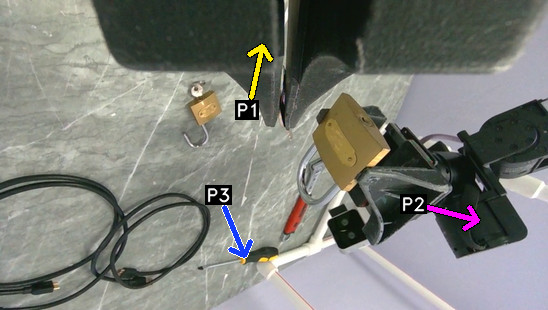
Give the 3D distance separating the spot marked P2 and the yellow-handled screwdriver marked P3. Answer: 416 mm
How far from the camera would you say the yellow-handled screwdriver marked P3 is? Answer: 579 mm
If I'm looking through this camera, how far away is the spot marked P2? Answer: 303 mm
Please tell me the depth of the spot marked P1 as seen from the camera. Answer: 31 mm
